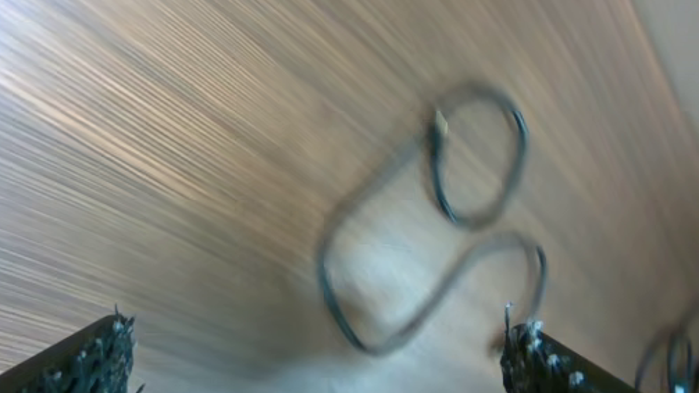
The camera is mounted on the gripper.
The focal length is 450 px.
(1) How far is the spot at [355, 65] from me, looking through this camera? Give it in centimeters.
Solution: 29.7 centimeters
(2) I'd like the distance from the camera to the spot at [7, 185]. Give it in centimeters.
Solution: 20.6 centimeters
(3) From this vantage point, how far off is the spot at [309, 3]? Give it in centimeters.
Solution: 27.0 centimeters
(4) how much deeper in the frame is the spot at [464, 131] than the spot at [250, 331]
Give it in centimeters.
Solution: 6.9 centimeters
